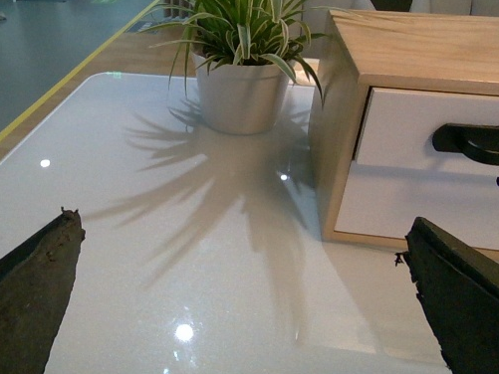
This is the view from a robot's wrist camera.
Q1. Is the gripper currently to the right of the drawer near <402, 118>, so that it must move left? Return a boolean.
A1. false

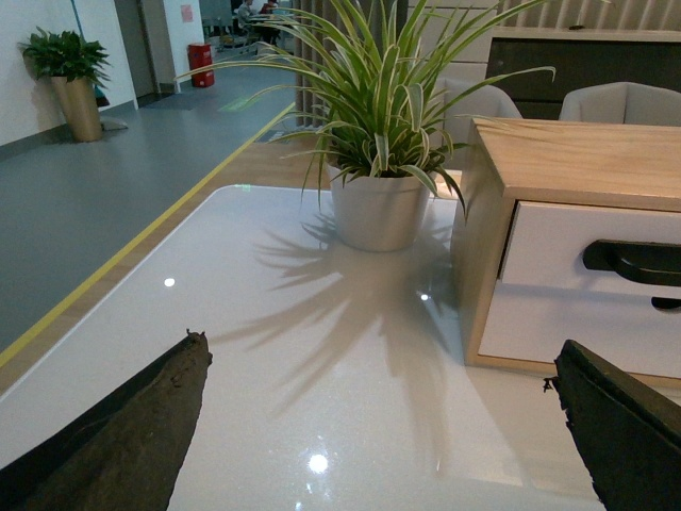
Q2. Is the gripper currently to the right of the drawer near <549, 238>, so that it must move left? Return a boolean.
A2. false

